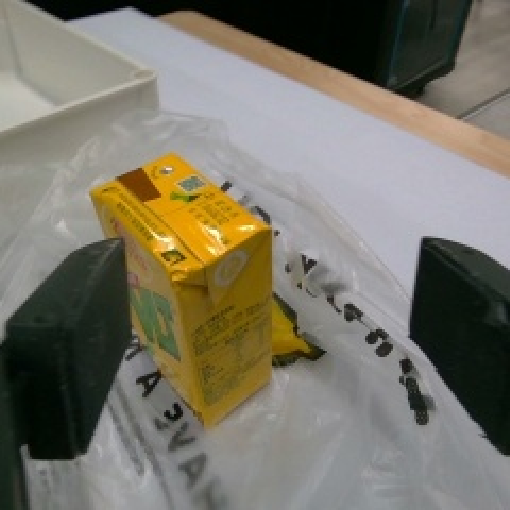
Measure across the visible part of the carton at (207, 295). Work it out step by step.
Actual size ≈ 11.8 cm
Endpoints: (163, 157), (241, 402)
Size in pixels = √((241 − 163)² + (402 − 157)²) = 257 px
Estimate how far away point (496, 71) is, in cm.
205.2
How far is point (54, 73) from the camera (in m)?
0.449
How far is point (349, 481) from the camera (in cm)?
19.6
